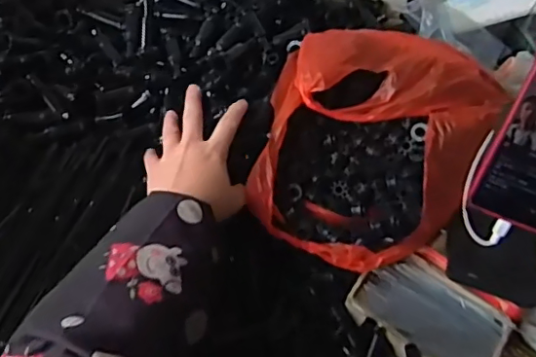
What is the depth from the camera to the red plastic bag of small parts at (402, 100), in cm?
55.6
